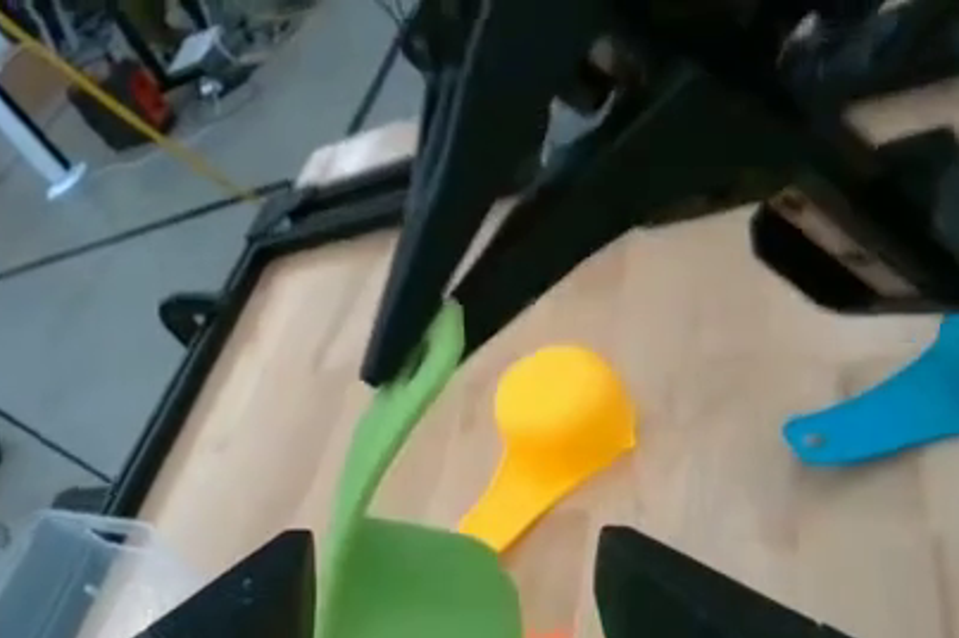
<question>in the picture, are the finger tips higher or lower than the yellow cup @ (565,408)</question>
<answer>The finger tips are lower in the picture.</answer>
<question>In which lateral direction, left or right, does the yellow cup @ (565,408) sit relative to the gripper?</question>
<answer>The yellow cup @ (565,408)? right.</answer>
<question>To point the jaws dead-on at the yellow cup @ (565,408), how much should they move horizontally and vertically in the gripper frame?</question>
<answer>Move the gripper 0.077 metres to the right and 0.063 metres down.</answer>
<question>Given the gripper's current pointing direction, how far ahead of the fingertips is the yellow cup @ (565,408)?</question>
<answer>Looks like 0.271 metres.</answer>
